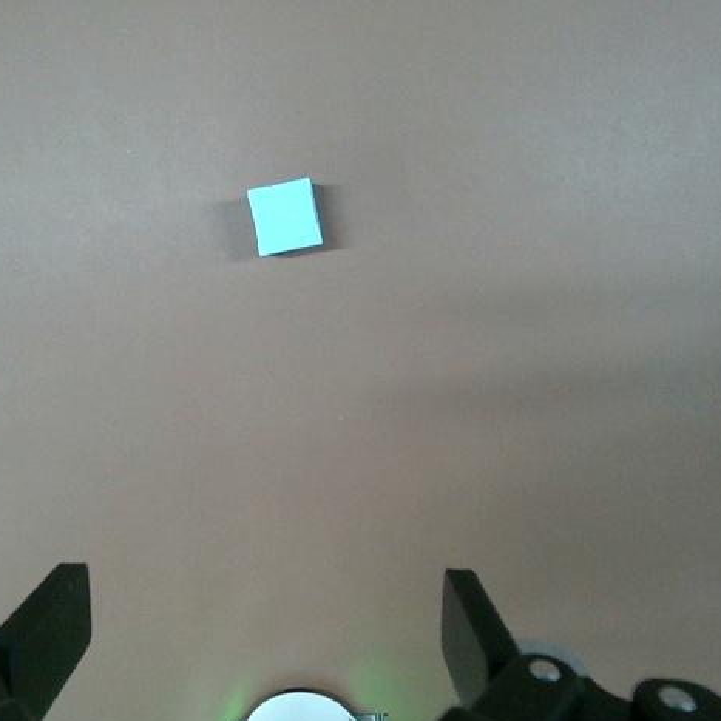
Operator: Tell me how much farther the gripper must advance to line up with the blue block.
Robot: around 399 mm
Operator: How much up or down, in gripper terms, separates the jaws' aim from the blue block?
Robot: up 181 mm
